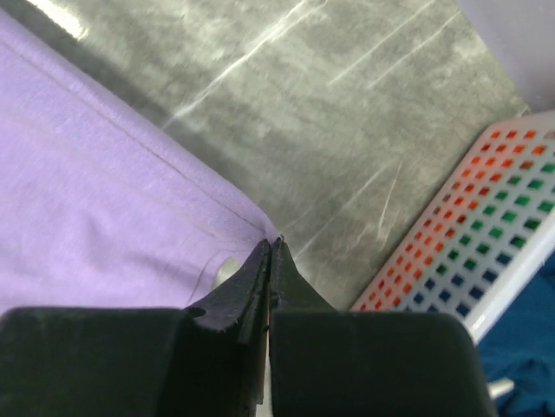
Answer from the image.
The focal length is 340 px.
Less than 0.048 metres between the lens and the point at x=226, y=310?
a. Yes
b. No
b
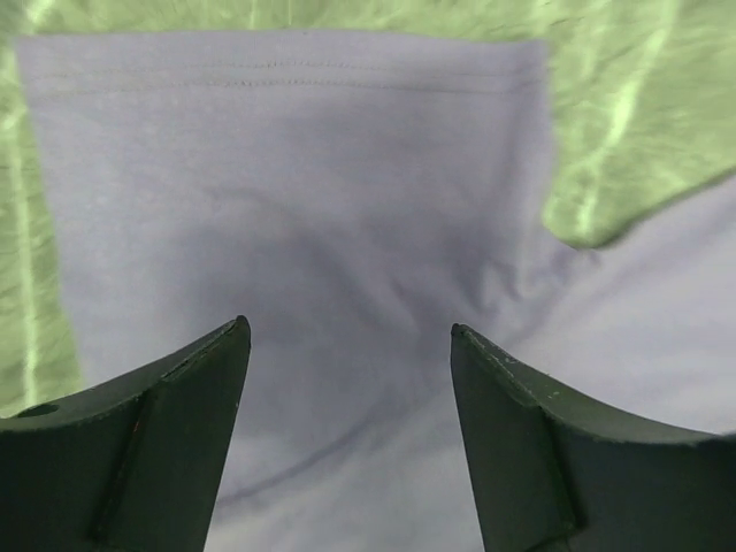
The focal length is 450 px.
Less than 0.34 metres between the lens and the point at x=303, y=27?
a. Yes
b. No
a
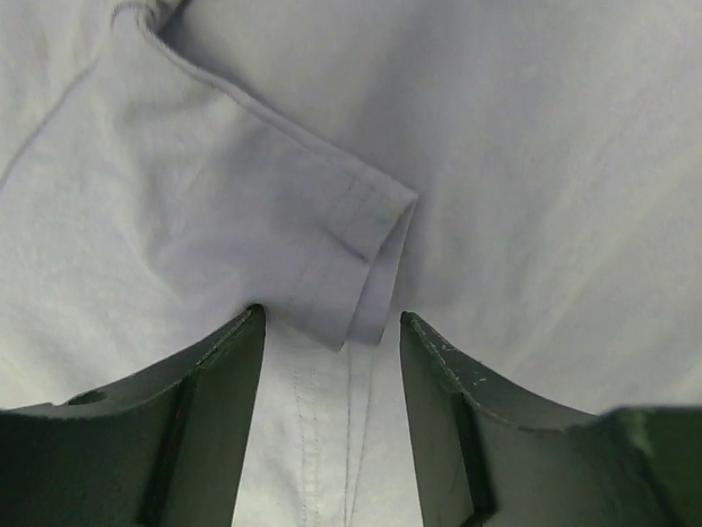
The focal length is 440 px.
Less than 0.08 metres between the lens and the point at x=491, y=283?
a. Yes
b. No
b
